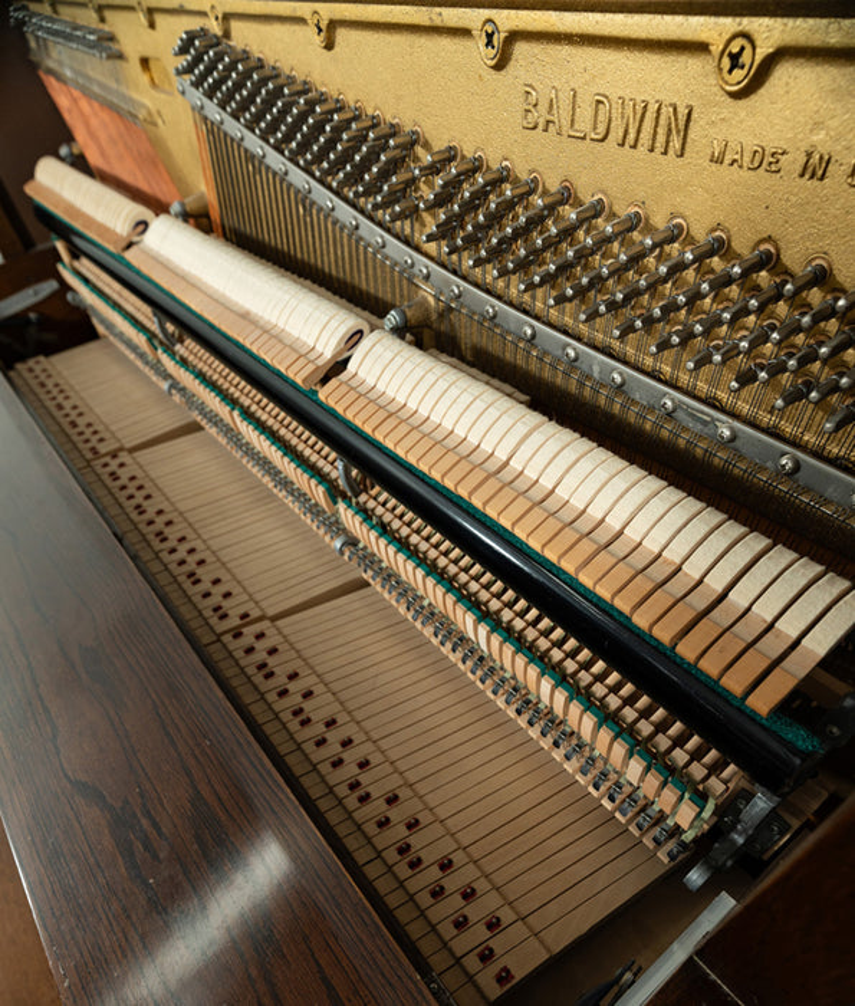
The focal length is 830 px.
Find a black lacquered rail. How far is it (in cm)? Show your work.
Position in the image: (496, 551)
Edges: (42, 211), (795, 781)
Apparent span = √((795 − 42)² + (781 − 211)²) = 944 px
Real span ≈ 66.5 cm
Depth = focal length × real span / apparent span = 830 × 66.5 / 944 = 58.5 cm
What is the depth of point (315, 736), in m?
0.775
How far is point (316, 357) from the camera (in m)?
0.781
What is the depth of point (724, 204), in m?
0.521
